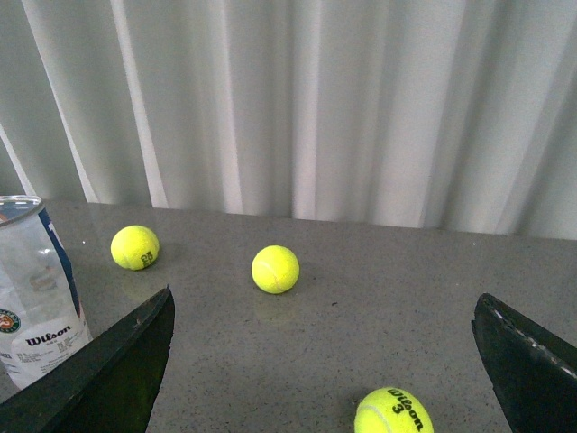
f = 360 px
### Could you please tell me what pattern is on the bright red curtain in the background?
The curtain is plain and whitish-grey, not red.

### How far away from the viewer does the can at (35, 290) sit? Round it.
0.29 m

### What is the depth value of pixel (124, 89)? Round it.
0.63 m

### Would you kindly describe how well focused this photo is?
The photo looks fairly sharp, with the objects clearly visible.

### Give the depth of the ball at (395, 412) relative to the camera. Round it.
0.30 m

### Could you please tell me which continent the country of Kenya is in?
Kenya is in Africa.

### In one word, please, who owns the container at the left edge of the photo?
Unknown

